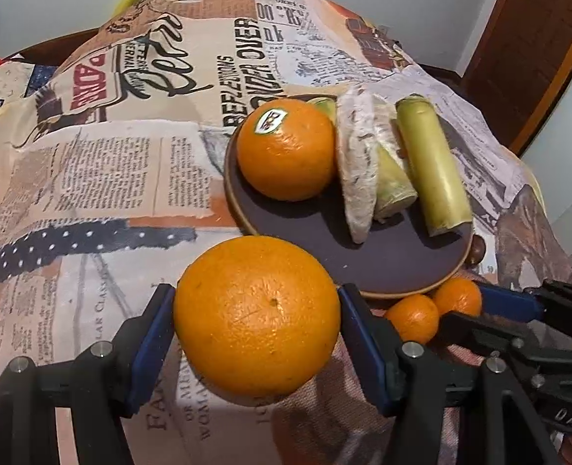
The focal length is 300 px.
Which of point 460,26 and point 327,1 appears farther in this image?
point 460,26

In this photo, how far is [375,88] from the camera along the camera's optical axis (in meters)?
0.33

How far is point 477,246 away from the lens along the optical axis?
196 millimetres

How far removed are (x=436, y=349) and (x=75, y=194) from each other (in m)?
0.25

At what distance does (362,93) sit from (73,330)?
209mm

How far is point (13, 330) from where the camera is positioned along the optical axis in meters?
0.11

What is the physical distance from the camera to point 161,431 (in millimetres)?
108

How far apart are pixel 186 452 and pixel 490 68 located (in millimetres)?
2461

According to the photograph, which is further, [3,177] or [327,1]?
[327,1]

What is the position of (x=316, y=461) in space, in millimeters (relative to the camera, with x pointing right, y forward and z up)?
(17, 111, -107)

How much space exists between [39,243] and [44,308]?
43 mm

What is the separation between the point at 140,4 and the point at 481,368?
0.75 meters

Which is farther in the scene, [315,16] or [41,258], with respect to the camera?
[315,16]

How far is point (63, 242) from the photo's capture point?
142 millimetres

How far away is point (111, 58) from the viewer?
0.28 meters

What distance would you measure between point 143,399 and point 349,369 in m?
0.11

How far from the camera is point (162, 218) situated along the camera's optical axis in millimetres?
172

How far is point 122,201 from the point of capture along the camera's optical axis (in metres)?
0.17

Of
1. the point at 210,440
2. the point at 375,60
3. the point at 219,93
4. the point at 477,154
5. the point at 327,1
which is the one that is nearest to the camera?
the point at 210,440

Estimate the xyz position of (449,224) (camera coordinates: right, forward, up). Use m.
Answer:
(0.108, 0.180, 0.003)

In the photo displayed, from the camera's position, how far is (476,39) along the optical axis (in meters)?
1.59

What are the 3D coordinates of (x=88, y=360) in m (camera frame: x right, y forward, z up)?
(-0.052, 0.064, -0.036)

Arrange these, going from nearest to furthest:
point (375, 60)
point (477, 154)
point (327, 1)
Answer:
1. point (477, 154)
2. point (375, 60)
3. point (327, 1)
